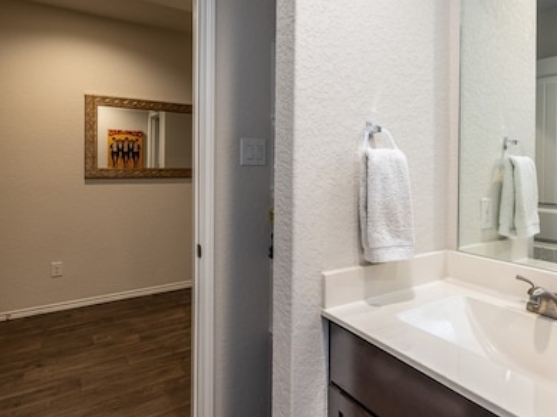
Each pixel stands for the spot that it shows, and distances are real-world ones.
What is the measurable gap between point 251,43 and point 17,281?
295 cm

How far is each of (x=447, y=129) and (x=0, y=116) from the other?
351 cm

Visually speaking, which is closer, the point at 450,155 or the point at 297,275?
the point at 297,275

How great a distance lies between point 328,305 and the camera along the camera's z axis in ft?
3.50

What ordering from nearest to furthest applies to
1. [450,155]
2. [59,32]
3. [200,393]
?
[450,155] < [200,393] < [59,32]

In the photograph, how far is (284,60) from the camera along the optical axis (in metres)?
1.01

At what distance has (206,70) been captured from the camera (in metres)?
1.61

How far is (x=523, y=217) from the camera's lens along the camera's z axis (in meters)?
1.10

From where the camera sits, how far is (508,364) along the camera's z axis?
93cm

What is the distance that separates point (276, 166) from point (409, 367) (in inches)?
24.3

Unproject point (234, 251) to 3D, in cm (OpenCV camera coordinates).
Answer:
(-17, 18, 176)

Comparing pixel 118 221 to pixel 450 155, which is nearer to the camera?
pixel 450 155

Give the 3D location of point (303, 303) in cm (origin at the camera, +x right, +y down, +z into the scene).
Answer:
(8, 25, 105)

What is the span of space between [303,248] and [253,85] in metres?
0.98

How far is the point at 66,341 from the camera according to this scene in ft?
10.0

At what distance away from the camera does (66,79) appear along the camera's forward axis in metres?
3.52

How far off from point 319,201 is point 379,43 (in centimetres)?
52

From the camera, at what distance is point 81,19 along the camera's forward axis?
351 centimetres

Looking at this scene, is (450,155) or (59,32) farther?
(59,32)

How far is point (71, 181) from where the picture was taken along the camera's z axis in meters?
3.63

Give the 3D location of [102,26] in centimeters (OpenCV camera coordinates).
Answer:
(-154, -167, 359)

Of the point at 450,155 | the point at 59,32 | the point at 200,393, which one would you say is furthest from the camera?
the point at 59,32

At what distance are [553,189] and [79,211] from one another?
368 cm
